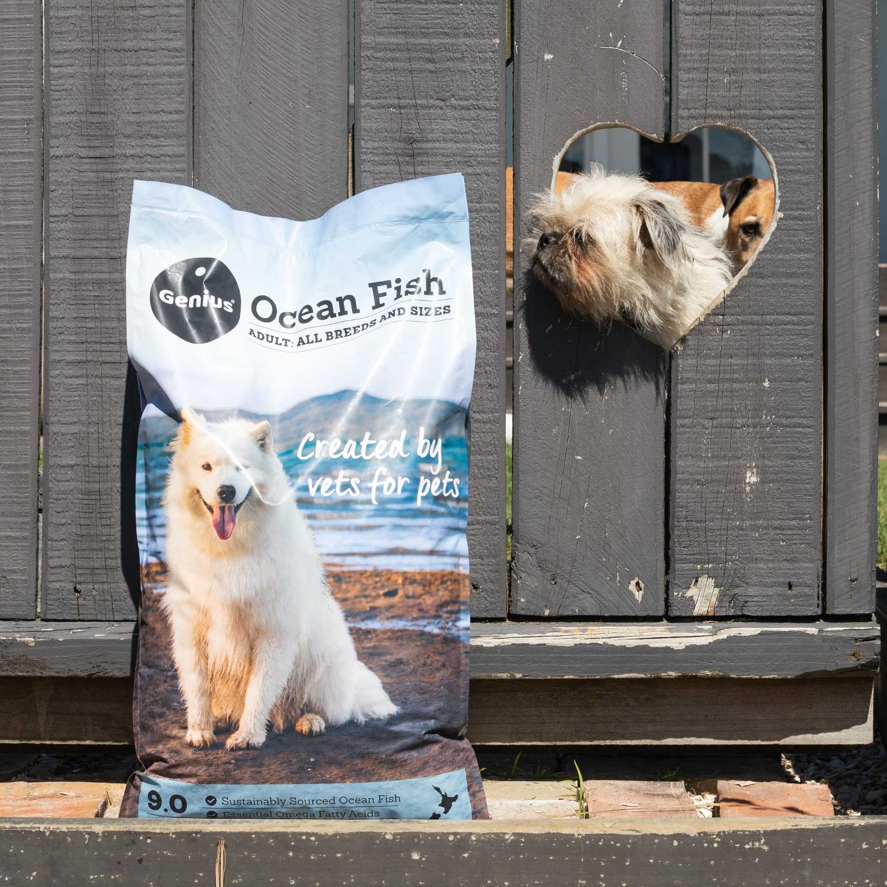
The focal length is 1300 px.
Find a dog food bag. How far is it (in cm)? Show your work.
Location: (304, 507)
Opposite edges: (300, 223), (304, 818)
Size in pixels = √((304 - 300)² + (818 - 223)²) = 595 px
Physical size ≈ 59.0 cm
Distance from the camera = focal length · physical size / size in pixels = 1300 · 59.0 / 595 = 128.9 cm
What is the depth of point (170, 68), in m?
1.400
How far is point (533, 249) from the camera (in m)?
1.394
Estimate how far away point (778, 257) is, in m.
1.408
